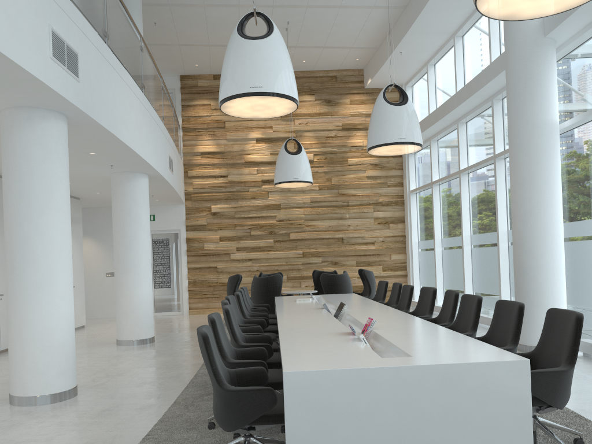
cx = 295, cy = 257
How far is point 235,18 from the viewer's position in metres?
11.1

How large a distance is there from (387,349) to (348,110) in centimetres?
1152

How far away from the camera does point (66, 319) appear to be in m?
5.53

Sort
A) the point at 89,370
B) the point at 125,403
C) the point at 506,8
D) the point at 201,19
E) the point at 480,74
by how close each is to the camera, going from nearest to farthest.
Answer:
the point at 506,8, the point at 125,403, the point at 89,370, the point at 480,74, the point at 201,19

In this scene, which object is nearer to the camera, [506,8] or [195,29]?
[506,8]

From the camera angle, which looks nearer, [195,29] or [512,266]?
[512,266]

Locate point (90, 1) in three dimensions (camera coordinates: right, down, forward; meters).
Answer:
(-2.42, -3.01, 6.03)

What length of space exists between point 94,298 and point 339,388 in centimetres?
1268

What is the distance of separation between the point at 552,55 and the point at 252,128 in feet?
28.8

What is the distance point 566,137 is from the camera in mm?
7469

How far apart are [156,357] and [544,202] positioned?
601 cm

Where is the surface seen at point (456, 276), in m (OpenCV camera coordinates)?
(3.68, 0.43, 11.77)

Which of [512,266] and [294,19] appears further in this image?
[294,19]

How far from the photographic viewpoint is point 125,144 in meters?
7.14

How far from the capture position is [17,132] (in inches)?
209

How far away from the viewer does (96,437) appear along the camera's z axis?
424 centimetres

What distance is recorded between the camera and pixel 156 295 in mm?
14426

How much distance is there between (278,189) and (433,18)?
593 cm

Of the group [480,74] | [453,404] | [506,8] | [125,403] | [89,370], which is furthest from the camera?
[480,74]

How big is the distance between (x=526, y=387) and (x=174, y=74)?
44.3 feet

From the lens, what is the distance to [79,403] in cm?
531

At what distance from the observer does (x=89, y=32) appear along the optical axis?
5.83 m

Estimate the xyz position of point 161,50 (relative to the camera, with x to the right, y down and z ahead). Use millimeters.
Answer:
(-3302, -5098, 12596)
